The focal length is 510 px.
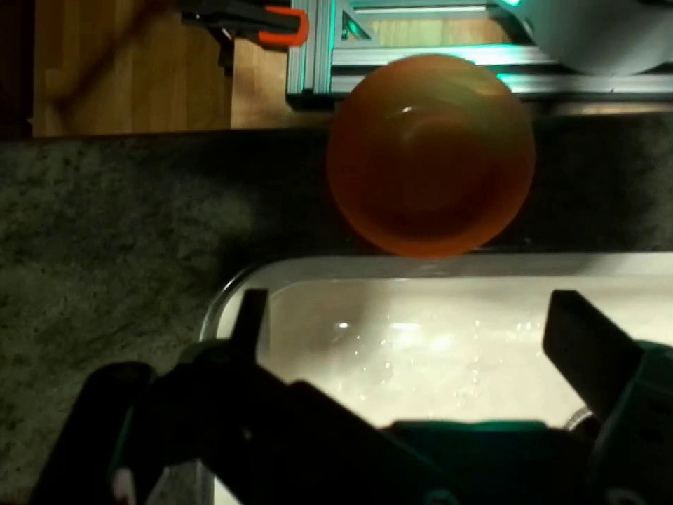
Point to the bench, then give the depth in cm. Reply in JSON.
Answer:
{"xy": [66, 280], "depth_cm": 38.0}

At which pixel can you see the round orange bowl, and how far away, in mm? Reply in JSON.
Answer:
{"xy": [430, 157], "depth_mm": 346}

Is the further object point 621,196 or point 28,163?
point 28,163

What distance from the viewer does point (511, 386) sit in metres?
0.388

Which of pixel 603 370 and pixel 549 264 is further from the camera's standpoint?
pixel 549 264

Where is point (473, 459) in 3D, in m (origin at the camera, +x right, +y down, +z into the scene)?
(0.023, 0.035, 0.089)

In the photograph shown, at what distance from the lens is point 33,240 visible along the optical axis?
1.257ft

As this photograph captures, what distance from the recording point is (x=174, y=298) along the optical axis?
0.372 meters

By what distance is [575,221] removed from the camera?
34.5 centimetres

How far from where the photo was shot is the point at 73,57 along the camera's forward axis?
1445mm

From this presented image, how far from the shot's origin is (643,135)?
341mm

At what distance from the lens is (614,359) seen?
0.425 ft

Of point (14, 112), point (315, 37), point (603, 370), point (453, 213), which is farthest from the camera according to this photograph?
point (14, 112)

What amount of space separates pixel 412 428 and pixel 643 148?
0.320 metres

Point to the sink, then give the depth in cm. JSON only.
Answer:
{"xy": [592, 264], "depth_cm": 34.9}

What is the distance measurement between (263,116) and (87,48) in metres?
1.257

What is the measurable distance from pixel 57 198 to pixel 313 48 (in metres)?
0.238

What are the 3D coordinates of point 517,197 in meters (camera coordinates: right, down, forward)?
(0.104, -0.032, 0.304)

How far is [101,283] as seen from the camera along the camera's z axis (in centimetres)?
37.7

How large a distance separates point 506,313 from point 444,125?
14.3 cm
